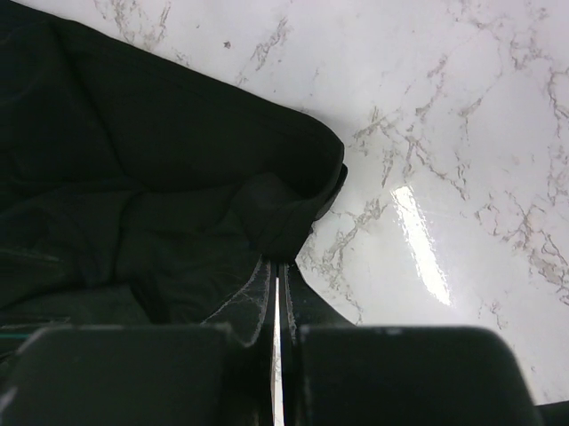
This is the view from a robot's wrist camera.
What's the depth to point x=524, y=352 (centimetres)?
23.0 cm

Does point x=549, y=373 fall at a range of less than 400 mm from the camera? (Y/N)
Y

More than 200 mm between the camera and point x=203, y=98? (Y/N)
Y

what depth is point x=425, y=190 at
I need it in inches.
9.2 in

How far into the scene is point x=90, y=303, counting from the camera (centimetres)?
26.6 cm

